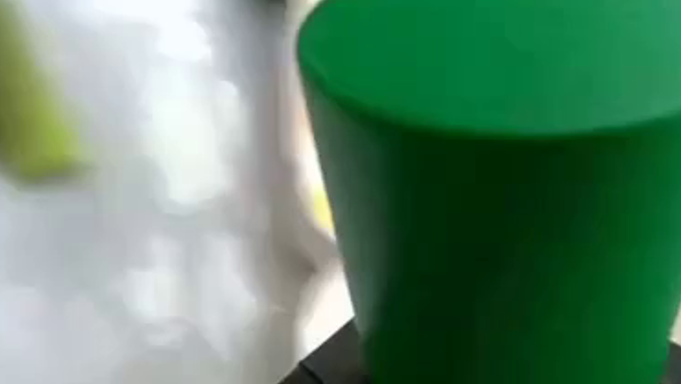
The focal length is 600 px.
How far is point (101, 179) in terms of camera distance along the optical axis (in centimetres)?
27.3

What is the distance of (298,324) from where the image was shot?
277 mm

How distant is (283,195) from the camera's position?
0.961 feet

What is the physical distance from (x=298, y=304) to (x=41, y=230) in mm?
110

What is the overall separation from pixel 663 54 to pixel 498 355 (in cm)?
2.9

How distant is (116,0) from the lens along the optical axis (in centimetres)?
30.0

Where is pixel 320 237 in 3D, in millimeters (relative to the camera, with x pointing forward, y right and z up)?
(292, -9, -22)

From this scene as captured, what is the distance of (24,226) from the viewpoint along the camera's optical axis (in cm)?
26.0

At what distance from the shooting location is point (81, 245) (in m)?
0.26

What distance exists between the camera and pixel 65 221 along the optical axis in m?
0.27

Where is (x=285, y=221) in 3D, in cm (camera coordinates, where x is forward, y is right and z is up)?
(29.0, -2.5, -1.4)

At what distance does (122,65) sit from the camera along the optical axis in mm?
291

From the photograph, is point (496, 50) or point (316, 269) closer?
point (496, 50)

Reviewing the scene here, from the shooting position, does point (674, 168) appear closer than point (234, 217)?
Yes

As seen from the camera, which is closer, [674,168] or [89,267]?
[674,168]

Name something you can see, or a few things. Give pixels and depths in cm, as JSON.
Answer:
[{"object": "cylinder block", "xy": [524, 204], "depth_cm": 4.3}]

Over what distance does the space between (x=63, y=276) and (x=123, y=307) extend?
0.03m

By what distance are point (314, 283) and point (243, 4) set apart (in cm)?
14.7
